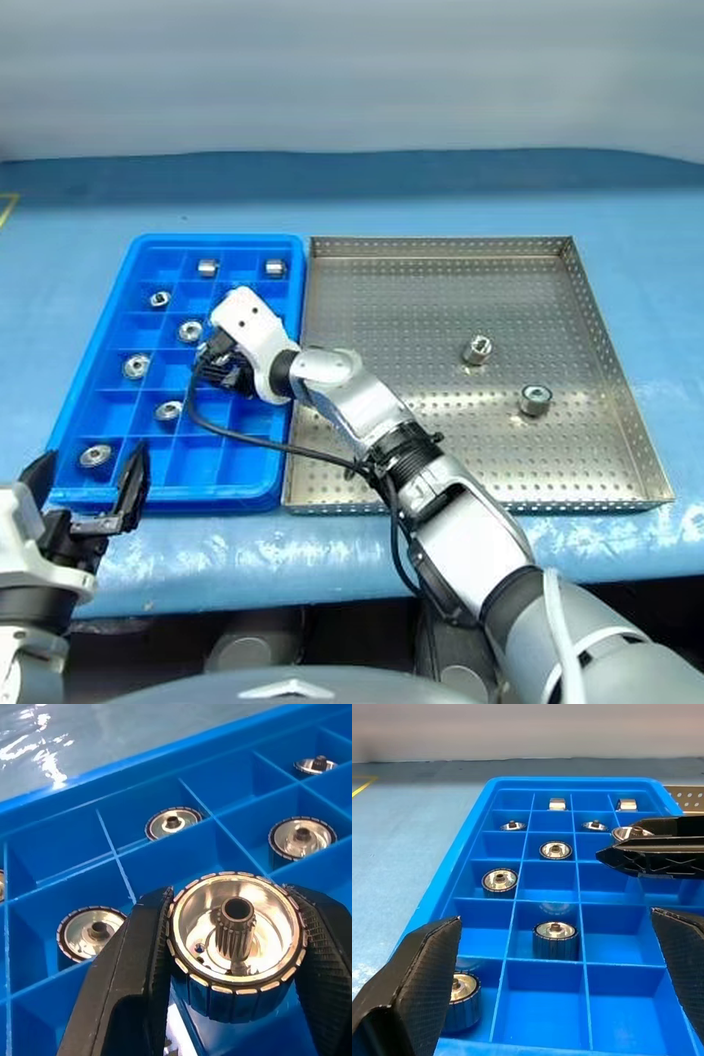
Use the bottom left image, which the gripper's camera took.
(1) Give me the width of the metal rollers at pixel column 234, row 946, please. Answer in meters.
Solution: About 0.034 meters, judging by the image.
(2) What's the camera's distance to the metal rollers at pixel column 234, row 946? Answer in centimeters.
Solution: Close to 7.8 centimeters.
